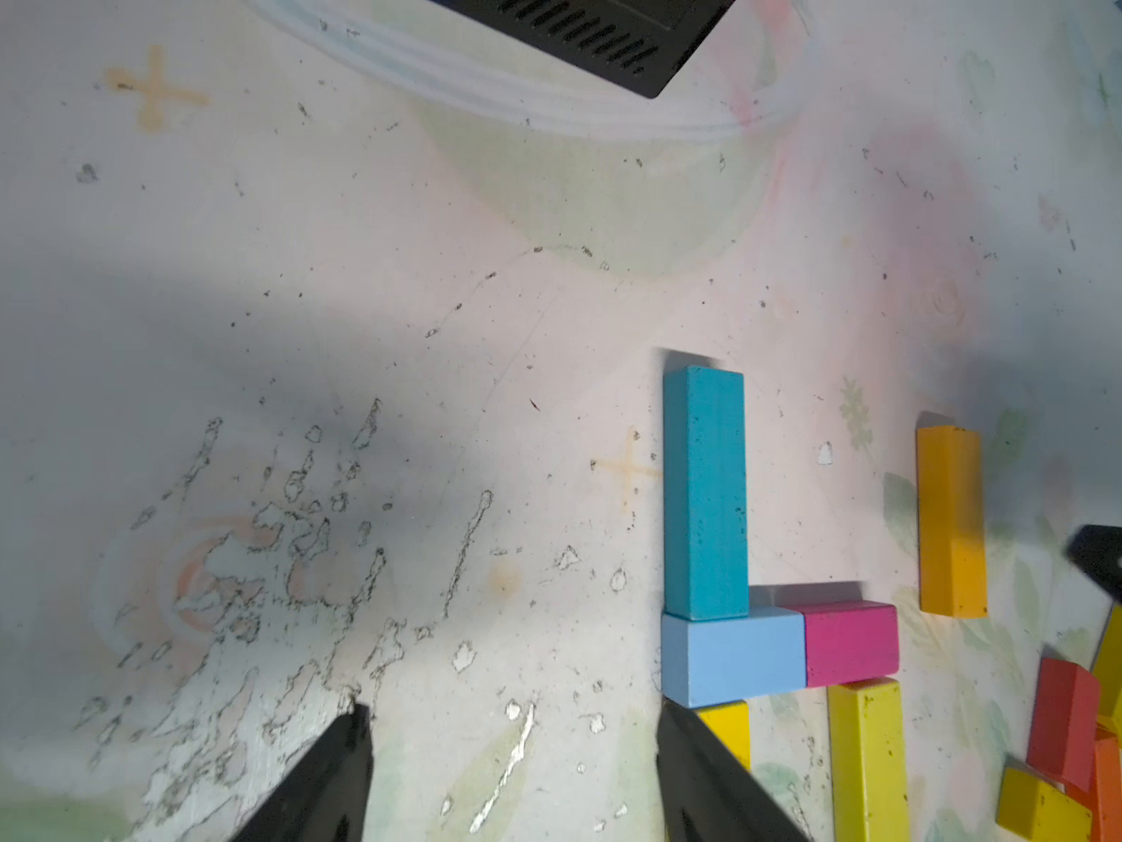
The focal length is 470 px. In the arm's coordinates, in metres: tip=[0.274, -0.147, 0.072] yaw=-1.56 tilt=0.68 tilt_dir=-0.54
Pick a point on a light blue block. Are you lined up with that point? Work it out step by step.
Light blue block: pixel (722, 659)
Spot straight below the gripper: (442, 626)
Error right in the picture ≈ 0.100 m
Error up in the picture ≈ -0.016 m
Picture right, in the arm's axes = (cos(yaw), sin(yaw)) = (cos(-1.56), sin(-1.56)) = (0.011, -1.000)
Picture up, in the arm's axes = (-sin(yaw), cos(yaw)) = (1.000, 0.011)
Move = error right × picture right + error up × picture up = 0.100 × (0.011, -1.000) + (-0.016) × (1.000, 0.011) = (-0.015, -0.100) m
New position = tip + move = (0.274, -0.147) + (-0.015, -0.100) = (0.259, -0.247) m
Distance to move = √((-0.015)² + (-0.100)²) = 0.101 m
Lined up (within 0.02 m)? 0.101 ≥ 0.02, so no
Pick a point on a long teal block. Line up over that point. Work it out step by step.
Long teal block: pixel (704, 393)
Spot straight below the gripper: (442, 626)
Error right in the picture ≈ 0.095 m
Error up in the picture ≈ 0.075 m
Picture right, in the arm's axes = (cos(yaw), sin(yaw)) = (cos(-1.56), sin(-1.56)) = (0.011, -1.000)
Picture up, in the arm's axes = (-sin(yaw), cos(yaw)) = (1.000, 0.011)
Move = error right × picture right + error up × picture up = 0.095 × (0.011, -1.000) + 0.075 × (1.000, 0.011) = (0.076, -0.094) m
New position = tip + move = (0.274, -0.147) + (0.076, -0.094) = (0.350, -0.241) m
Distance to move = √(0.076² + (-0.094)²) = 0.121 m
Lined up already (within 0.02 m)? 0.121 ≥ 0.02, so no
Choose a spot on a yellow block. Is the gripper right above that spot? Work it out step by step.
Yellow block: pixel (867, 703)
Spot straight below the gripper: (442, 626)
Error right in the picture ≈ 0.181 m
Error up in the picture ≈ -0.044 m
Picture right, in the arm's axes = (cos(yaw), sin(yaw)) = (cos(-1.56), sin(-1.56)) = (0.011, -1.000)
Picture up, in the arm's axes = (-sin(yaw), cos(yaw)) = (1.000, 0.011)
Move = error right × picture right + error up × picture up = 0.181 × (0.011, -1.000) + (-0.044) × (1.000, 0.011) = (-0.042, -0.181) m
New position = tip + move = (0.274, -0.147) + (-0.042, -0.181) = (0.232, -0.328) m
Distance to move = √((-0.042)² + (-0.181)²) = 0.186 m
Lined up (within 0.02 m)? 0.186 ≥ 0.02, so no
